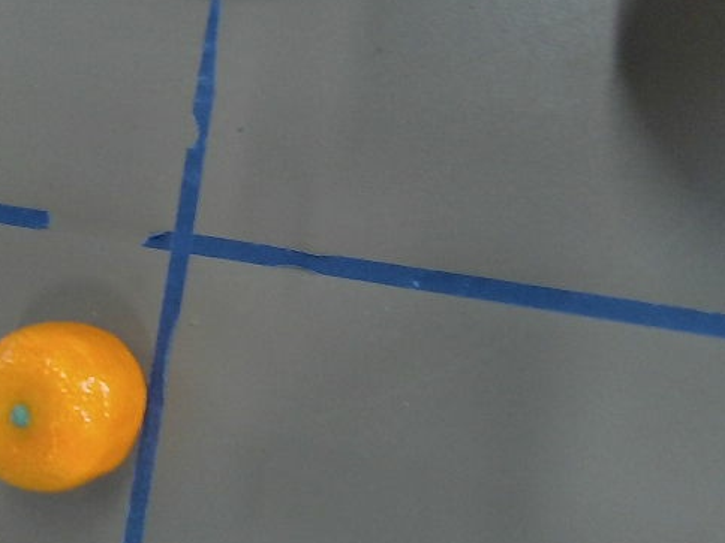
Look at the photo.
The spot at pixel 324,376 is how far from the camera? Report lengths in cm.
Around 32.0 cm.
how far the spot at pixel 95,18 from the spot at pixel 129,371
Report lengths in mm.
Around 179 mm.
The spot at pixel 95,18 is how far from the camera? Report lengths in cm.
Around 34.1 cm.
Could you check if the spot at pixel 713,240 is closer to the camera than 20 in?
Yes.
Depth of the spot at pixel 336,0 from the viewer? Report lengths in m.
Around 0.323 m.
